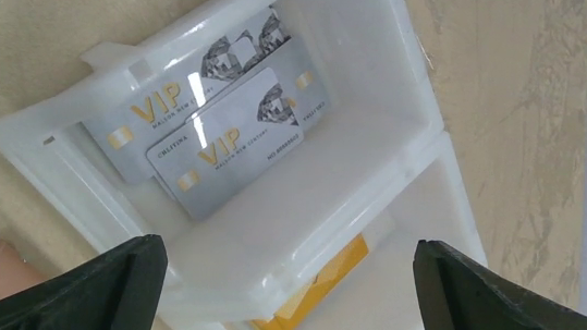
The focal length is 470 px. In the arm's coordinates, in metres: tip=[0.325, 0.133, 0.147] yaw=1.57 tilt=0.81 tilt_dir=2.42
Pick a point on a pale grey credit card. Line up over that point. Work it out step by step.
Pale grey credit card: pixel (243, 133)
Going straight down, the gripper lands at: (157, 162)
Gap right in the image ≈ 0.050 m
Gap up in the image ≈ 0.010 m
Image right, in the arm's axes = (cos(yaw), sin(yaw)) = (cos(1.57), sin(1.57)) = (0.001, 1.000)
Image up, in the arm's axes = (-sin(yaw), cos(yaw)) = (-1.000, 0.001)
Move = gap right × image right + gap up × image up = 0.050 × (0.001, 1.000) + 0.010 × (-1.000, 0.001) = (-0.010, 0.050) m
New position = tip + move = (0.325, 0.133) + (-0.010, 0.050) = (0.315, 0.183) m
Length of the move = √((-0.010)² + 0.050²) = 0.051 m
Lined up before the move (within 0.02 m)? 0.051 ≥ 0.02, so no
